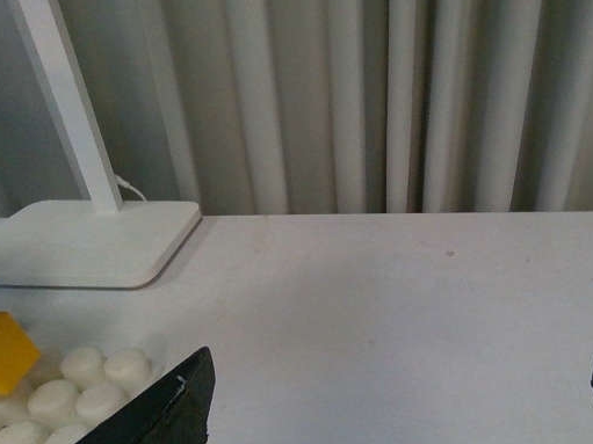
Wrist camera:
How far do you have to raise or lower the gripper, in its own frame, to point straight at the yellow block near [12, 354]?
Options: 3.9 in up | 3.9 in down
3.9 in down
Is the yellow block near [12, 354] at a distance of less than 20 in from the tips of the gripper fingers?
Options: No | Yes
Yes
